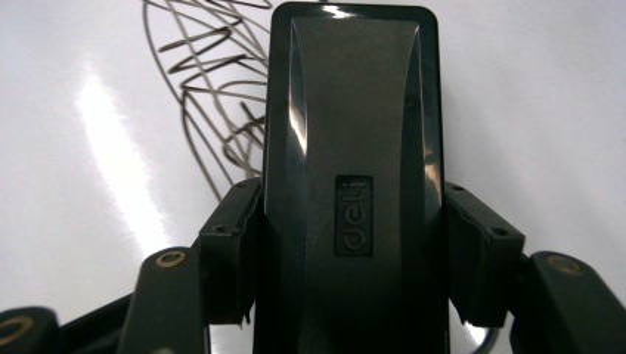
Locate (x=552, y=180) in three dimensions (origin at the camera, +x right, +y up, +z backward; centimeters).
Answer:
(9.2, -0.1, -12.1)

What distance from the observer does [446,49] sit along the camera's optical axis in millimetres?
127

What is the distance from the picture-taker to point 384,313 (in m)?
0.071

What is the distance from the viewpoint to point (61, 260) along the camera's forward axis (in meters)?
0.104

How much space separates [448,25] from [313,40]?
3.10 inches

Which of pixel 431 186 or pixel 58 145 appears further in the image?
pixel 58 145

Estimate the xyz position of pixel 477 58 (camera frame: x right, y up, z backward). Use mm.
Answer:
(66, 48, -127)

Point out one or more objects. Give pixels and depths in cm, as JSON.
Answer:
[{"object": "black eraser block", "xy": [355, 183], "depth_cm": 7.4}]

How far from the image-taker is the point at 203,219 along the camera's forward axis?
0.108 m

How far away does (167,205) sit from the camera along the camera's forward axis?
0.108 m

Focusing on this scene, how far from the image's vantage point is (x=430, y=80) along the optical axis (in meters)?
0.079

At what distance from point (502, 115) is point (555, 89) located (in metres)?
0.026

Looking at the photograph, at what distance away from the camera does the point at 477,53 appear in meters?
0.128

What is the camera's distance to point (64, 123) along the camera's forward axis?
11.1 cm

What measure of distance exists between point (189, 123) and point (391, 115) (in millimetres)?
73

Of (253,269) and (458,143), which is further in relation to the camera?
(458,143)

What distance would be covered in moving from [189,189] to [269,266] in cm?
5.1
